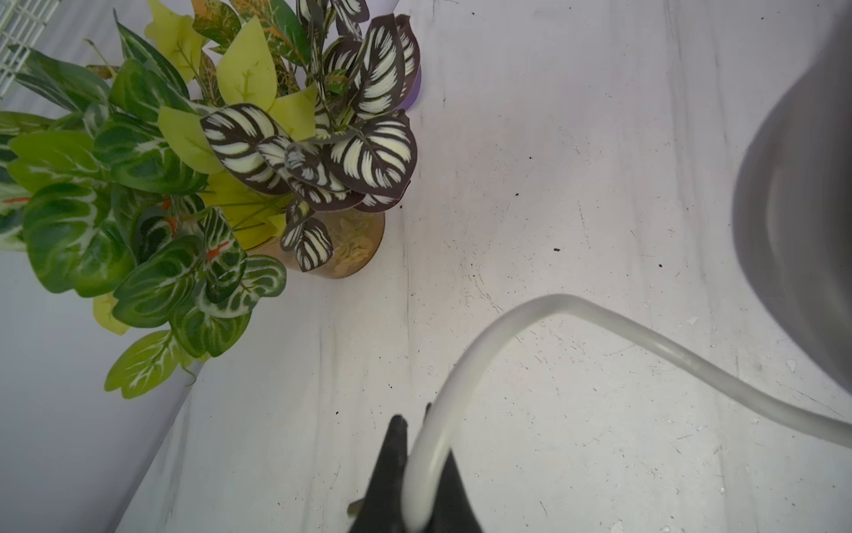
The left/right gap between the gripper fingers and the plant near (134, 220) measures 16.3 centimeters to the left.
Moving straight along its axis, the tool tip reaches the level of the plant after 10.1 centimeters.
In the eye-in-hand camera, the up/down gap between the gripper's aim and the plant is 3.0 centimeters up.
